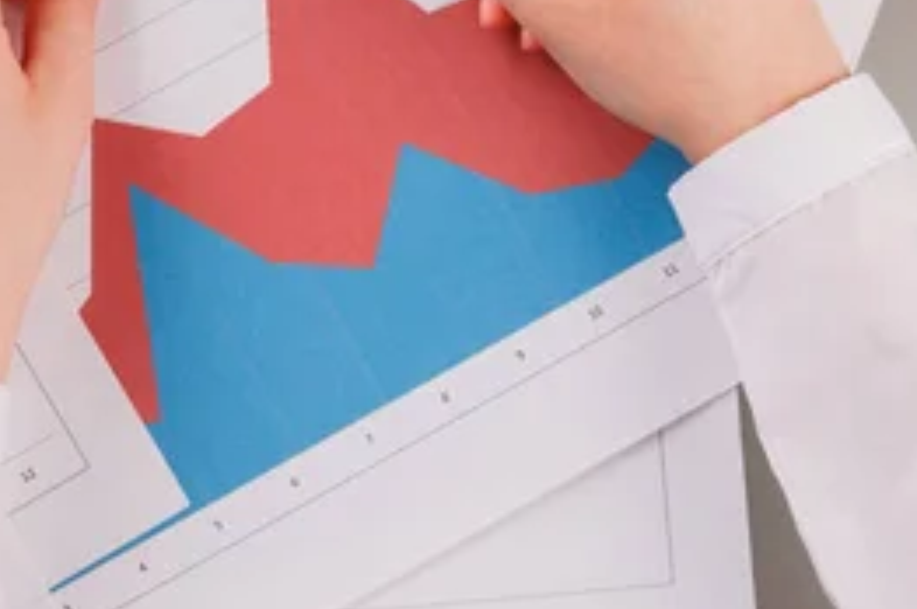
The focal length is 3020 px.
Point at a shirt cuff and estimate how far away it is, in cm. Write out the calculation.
Location: (789, 166)
Opposite edges: (684, 229), (890, 106)
Span in pixels = √((890 - 684)² + (229 - 106)²) = 240 px
Physical span ≈ 6.1 cm
Distance = focal length · physical span / span in pixels = 3020 · 6.1 / 240 = 76.8 cm
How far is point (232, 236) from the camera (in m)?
0.790
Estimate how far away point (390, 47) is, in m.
0.796
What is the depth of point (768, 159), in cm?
76.7
